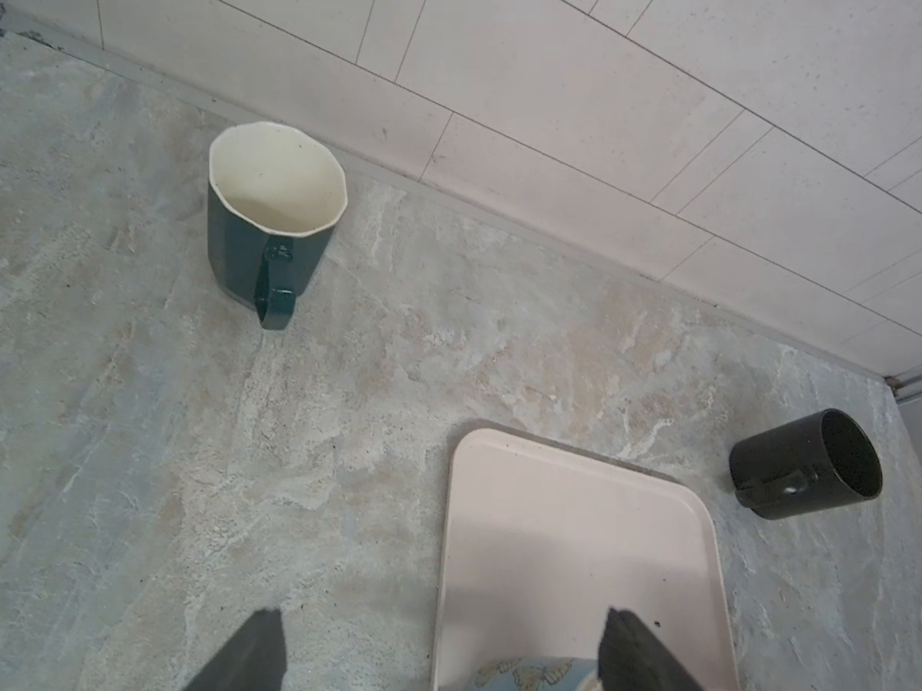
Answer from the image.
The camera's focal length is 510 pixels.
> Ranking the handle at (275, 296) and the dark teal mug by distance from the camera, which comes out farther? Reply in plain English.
My answer is the dark teal mug.
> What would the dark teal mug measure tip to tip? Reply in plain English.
It's 0.112 meters long.
